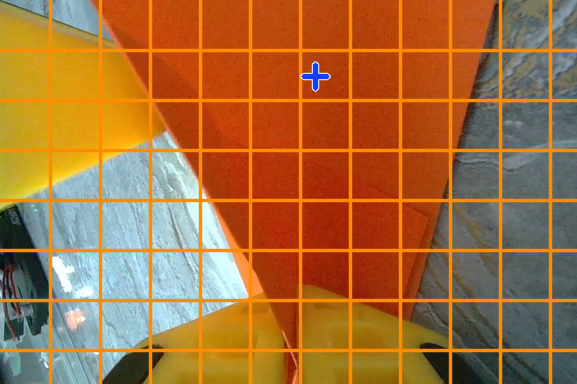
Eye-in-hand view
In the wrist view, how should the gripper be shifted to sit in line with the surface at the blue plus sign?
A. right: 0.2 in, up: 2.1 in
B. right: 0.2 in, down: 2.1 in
A

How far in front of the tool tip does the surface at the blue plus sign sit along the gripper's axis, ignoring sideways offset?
0.5 in

